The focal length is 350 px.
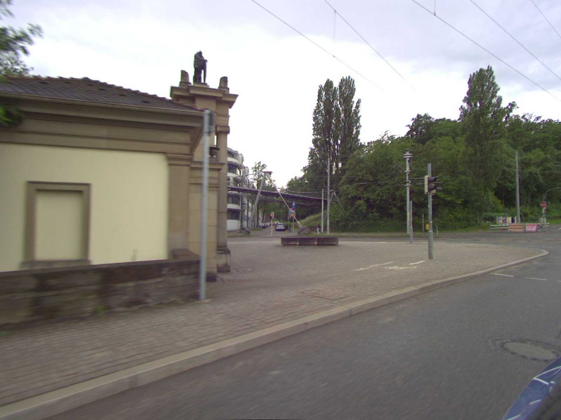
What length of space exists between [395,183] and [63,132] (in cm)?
5016

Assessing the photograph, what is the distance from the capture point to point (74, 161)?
7.23 metres

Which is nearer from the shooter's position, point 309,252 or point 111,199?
point 111,199

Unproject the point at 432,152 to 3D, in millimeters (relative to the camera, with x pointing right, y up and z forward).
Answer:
(23136, 8539, 54247)

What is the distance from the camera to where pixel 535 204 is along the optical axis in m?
65.5

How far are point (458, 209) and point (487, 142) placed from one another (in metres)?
9.20

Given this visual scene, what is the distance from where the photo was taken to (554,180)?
74557 mm

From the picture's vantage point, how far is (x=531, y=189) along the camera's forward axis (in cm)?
6566

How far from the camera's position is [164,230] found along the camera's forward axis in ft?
25.7

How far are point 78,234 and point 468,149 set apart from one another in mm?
50344

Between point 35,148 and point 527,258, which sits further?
point 527,258

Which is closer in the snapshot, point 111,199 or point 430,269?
point 111,199

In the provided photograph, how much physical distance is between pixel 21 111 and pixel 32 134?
471 mm

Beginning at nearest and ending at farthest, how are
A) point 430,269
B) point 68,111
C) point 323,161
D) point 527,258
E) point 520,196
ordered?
point 68,111 → point 430,269 → point 527,258 → point 520,196 → point 323,161

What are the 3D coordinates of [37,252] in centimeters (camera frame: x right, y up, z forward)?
(-505, -85, 702)

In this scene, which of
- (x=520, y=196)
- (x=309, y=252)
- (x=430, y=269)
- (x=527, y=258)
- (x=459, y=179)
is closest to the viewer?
(x=430, y=269)

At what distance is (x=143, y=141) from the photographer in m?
7.66

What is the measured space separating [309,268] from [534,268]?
739 centimetres

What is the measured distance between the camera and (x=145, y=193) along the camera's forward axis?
7698mm

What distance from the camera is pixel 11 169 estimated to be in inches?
269

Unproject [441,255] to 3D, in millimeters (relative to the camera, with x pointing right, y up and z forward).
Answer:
(5894, -1619, 13102)

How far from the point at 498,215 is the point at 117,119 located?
58636mm

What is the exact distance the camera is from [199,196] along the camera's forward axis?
44.5 feet
